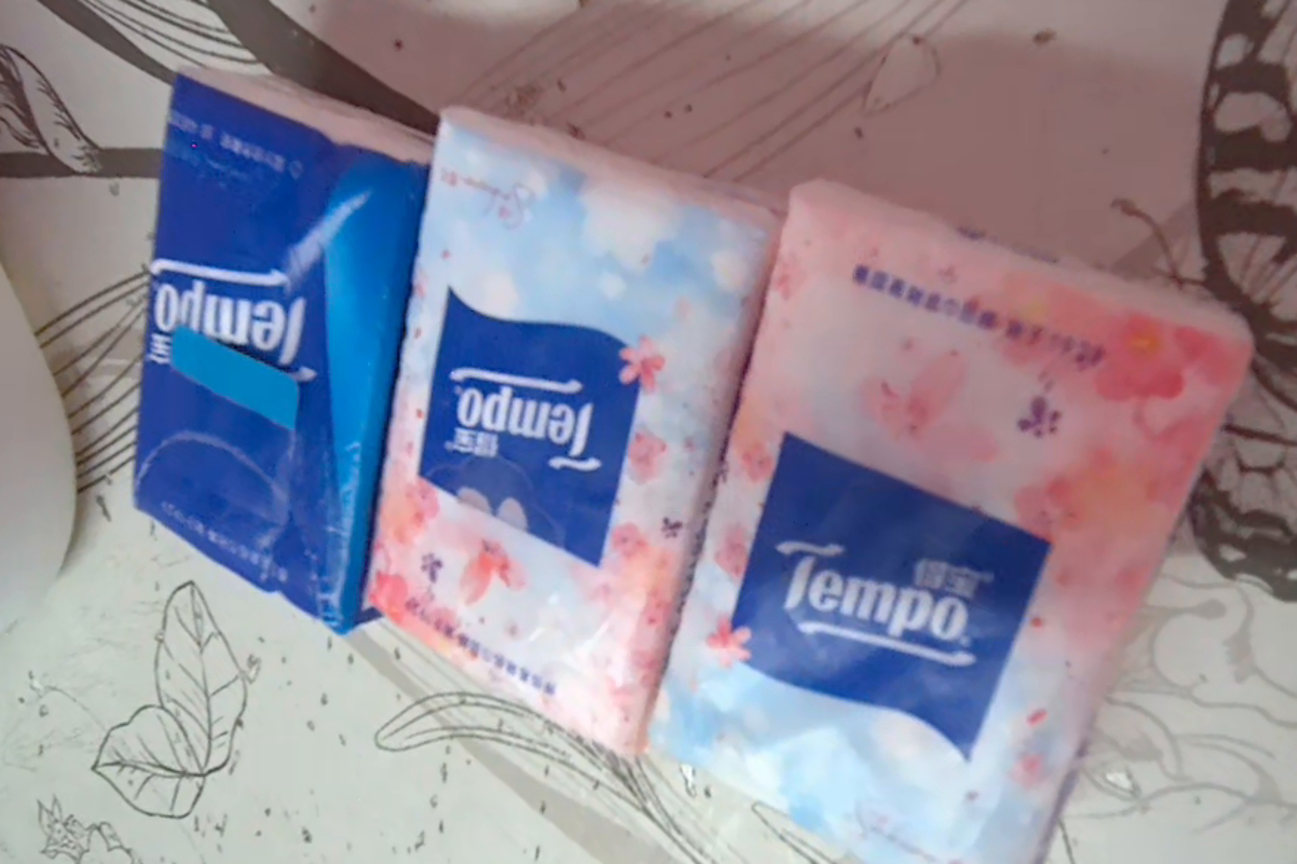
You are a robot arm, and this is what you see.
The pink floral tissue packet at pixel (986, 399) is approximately 5 cm in width.
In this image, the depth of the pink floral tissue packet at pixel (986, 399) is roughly 11 cm.
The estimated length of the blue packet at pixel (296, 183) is 7 cm.
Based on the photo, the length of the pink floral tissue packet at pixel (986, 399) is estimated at 7 cm.
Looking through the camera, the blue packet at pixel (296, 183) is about 15 cm away.
